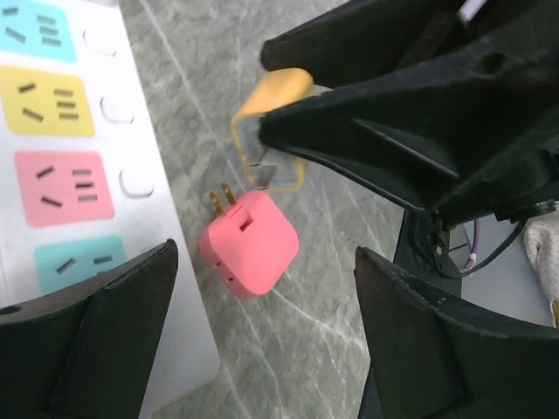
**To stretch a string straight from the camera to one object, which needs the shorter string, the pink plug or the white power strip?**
the white power strip

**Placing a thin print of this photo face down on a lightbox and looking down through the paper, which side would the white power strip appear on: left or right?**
right

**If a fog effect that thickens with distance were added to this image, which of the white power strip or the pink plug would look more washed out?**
the pink plug

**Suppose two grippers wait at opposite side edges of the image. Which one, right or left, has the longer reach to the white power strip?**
right

